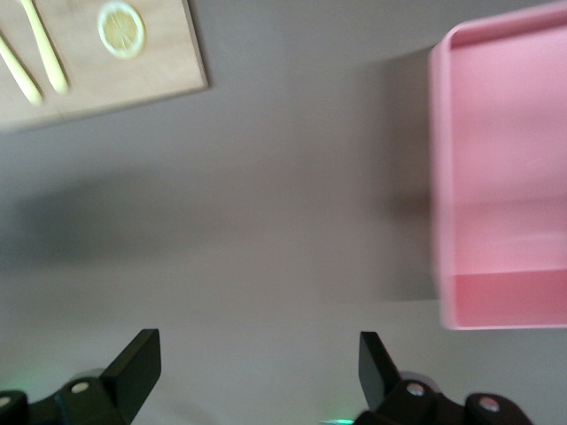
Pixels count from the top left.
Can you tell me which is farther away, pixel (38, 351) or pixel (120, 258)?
pixel (38, 351)
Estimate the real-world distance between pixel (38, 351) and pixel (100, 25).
65.8 centimeters
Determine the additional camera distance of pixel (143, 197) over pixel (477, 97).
13.0 centimeters
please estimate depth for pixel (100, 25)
42.1 centimeters
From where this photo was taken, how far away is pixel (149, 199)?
51.8 centimeters
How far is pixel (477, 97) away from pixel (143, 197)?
46.6 centimeters
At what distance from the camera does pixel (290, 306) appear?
54.9 centimeters
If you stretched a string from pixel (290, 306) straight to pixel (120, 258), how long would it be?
29.3 centimeters
